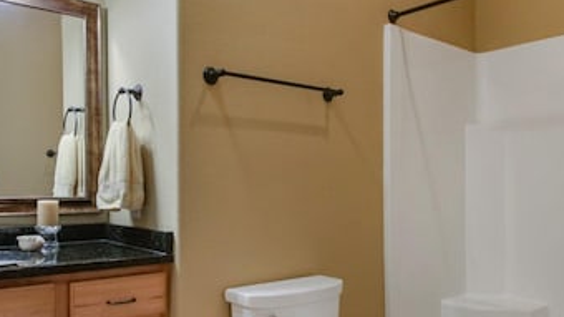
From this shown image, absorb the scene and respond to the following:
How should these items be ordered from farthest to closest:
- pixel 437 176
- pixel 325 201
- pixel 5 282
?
pixel 437 176, pixel 325 201, pixel 5 282

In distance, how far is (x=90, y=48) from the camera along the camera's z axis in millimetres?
2042

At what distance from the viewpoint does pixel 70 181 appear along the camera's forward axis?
1.96 m

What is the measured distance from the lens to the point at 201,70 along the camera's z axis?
1.70 m

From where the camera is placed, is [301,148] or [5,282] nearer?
[5,282]

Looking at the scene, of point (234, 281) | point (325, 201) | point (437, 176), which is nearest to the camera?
point (234, 281)

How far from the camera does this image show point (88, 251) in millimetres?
1715

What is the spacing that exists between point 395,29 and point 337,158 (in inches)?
27.3

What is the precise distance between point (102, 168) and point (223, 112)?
51 cm

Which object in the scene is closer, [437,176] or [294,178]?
[294,178]

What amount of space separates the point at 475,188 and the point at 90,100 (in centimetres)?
197

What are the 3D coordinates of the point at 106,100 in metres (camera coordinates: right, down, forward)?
(-0.74, -0.24, 2.05)

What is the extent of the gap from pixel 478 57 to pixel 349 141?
44.5 inches

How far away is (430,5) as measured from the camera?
2.24 m

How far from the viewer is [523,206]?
267cm

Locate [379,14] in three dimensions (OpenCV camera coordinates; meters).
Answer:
(0.42, -0.64, 2.34)

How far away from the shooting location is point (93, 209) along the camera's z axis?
200 cm

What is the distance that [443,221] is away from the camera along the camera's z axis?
258 centimetres

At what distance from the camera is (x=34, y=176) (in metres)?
1.88

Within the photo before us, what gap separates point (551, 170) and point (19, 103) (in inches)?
96.5

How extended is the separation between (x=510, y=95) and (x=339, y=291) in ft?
5.01

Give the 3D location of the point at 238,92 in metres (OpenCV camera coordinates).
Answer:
(-0.16, -0.24, 1.80)
